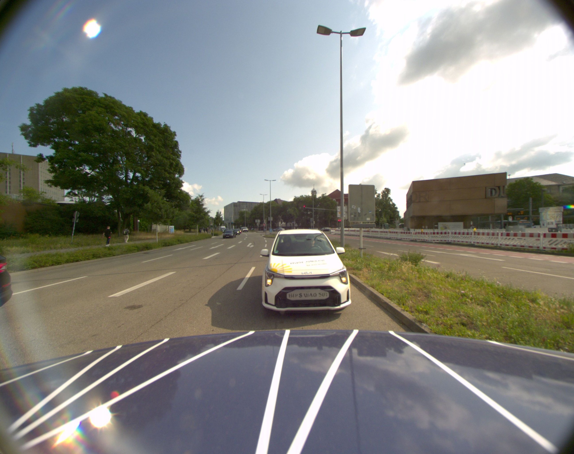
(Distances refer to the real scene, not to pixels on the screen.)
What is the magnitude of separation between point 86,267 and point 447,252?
2045 centimetres

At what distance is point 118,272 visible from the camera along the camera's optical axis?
8.58m

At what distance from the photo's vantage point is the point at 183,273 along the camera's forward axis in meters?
7.97

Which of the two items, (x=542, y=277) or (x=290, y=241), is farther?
(x=542, y=277)

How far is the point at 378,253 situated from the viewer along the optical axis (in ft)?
43.2

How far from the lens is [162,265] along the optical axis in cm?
987

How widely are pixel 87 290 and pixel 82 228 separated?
36.1 meters

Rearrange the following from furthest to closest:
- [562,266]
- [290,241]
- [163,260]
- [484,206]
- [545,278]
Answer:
[484,206], [163,260], [562,266], [545,278], [290,241]

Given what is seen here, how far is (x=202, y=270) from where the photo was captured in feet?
27.9

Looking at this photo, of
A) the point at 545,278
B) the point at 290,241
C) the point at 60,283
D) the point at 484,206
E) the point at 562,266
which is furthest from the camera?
the point at 484,206

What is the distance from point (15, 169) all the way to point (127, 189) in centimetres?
1681

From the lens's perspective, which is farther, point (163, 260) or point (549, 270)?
point (163, 260)

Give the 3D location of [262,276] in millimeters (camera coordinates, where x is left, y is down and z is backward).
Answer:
(483, 883, -3743)

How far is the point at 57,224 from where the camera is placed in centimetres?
2601

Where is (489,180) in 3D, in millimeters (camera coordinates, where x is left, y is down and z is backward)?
(-23600, -5663, -23564)

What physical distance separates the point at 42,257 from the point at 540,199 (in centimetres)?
12007

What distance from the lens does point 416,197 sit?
2693 cm

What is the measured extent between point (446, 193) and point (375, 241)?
12.1 metres

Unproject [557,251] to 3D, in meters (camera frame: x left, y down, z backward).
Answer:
(-14.04, 1.14, -10.49)

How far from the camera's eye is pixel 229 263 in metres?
10.1

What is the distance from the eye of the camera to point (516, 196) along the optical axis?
261 feet

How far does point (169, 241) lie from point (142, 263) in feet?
33.2
